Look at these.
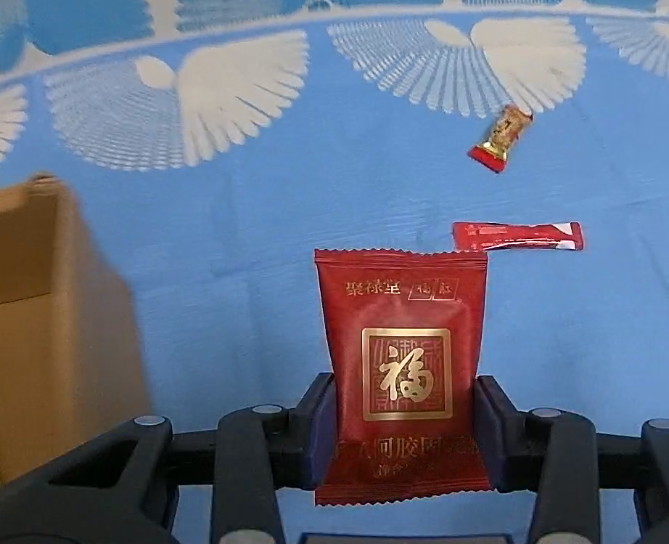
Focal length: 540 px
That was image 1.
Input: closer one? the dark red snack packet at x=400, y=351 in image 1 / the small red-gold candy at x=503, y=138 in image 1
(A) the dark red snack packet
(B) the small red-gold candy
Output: A
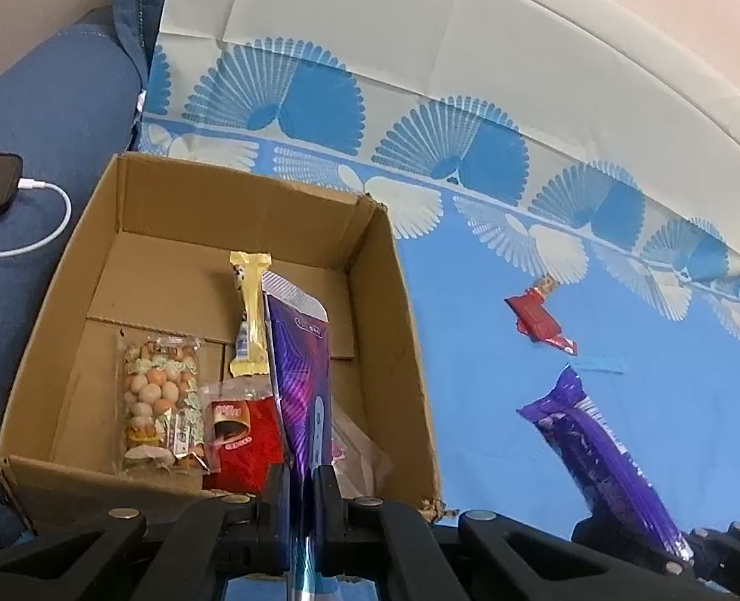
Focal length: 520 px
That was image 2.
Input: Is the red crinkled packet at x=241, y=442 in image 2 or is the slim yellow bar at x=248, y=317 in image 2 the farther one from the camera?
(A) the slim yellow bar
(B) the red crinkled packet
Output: A
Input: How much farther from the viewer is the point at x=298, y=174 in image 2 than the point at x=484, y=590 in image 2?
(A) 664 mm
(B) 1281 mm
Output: A
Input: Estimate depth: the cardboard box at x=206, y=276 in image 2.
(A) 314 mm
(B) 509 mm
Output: B
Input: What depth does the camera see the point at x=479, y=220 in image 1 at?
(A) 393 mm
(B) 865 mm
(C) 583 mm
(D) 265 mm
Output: A
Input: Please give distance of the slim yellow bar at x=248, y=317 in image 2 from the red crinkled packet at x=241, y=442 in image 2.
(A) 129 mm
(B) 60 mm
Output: A
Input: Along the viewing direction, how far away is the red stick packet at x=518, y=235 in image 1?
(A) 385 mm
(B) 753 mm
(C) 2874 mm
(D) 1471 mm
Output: A
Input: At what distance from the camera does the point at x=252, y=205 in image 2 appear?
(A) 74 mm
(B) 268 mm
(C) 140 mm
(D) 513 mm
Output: D
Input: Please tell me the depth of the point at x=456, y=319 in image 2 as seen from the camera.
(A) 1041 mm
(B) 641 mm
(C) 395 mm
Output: B
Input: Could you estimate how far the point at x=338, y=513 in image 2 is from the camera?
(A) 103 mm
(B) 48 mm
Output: A
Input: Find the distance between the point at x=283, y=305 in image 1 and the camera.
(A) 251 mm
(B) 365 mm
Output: B
